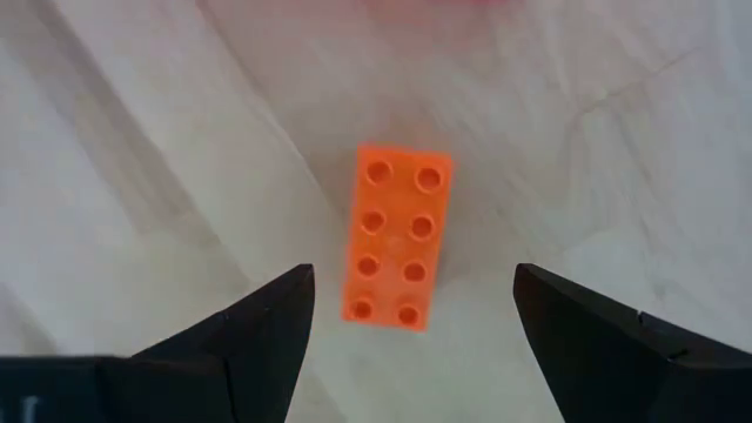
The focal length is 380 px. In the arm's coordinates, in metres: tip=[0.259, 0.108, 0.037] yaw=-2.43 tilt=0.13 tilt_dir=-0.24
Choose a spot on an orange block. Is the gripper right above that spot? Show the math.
Orange block: pixel (400, 235)
Spot straight below the gripper: (413, 253)
Offset right in the image: about -0.005 m
Offset up in the image: about 0.006 m
Image right, in the arm's axes = (cos(yaw), sin(yaw)) = (cos(-2.43), sin(-2.43)) = (-0.757, -0.653)
Image up, in the arm's axes = (-sin(yaw), cos(yaw)) = (0.653, -0.757)
Move = offset right * image right + offset up * image up = -0.005 * (-0.757, -0.653) + 0.006 * (0.653, -0.757) = (0.008, -0.001) m
Goal = tip + move = (0.259, 0.108) + (0.008, -0.001) = (0.267, 0.107) m
Length of the move = sqrt(0.008^2 + (-0.001)^2) = 0.008 m
Lined up (within 0.02 m)? 0.008 < 0.02, so yes
